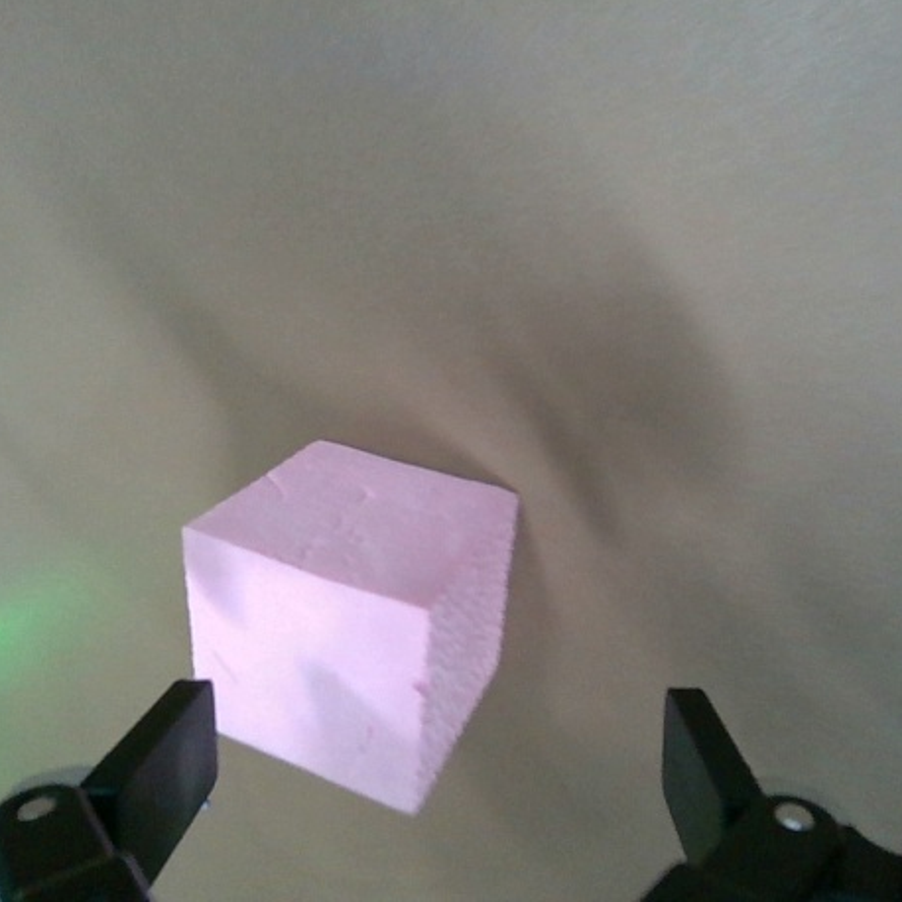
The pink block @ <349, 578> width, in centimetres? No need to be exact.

About 9 cm across.

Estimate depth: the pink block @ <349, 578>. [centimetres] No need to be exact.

It's 17 cm away.

